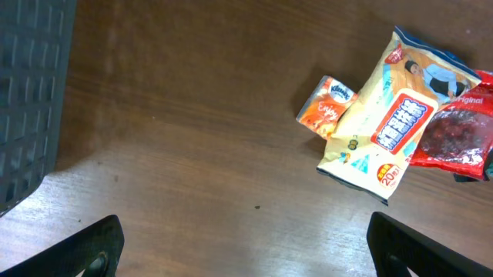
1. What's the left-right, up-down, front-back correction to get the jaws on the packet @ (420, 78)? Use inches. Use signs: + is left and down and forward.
-8.6, -0.1, 9.7
